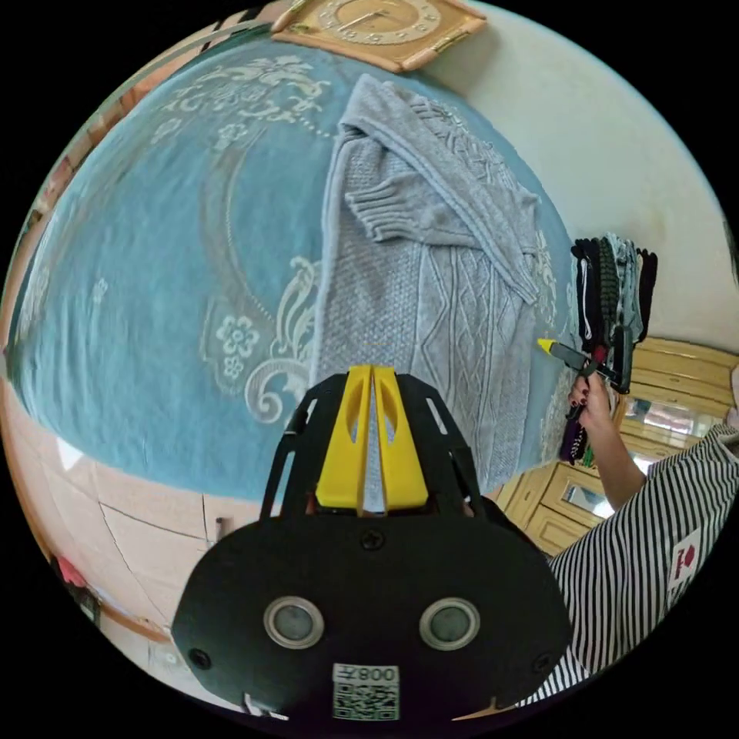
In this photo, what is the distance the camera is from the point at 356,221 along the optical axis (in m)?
0.254

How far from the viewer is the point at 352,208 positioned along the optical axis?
242 millimetres
